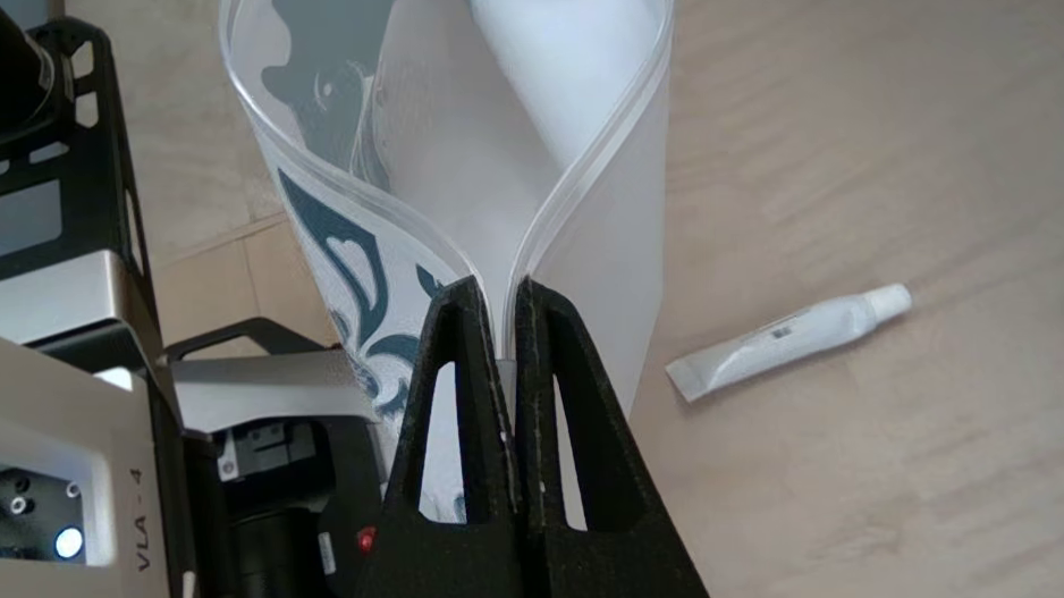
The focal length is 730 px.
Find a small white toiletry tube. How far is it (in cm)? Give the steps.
Position in the image: (785, 343)
Edges: (672, 383), (910, 295)
Apparent span = sqrt((910 - 672)**2 + (383 - 295)**2) = 254 px
Actual span ~ 7.6 cm
Distance = focal length * actual span / apparent span = 730 * 7.6 / 254 = 21.8 cm
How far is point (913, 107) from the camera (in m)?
0.248
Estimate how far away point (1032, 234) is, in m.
0.223
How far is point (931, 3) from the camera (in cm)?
26.3
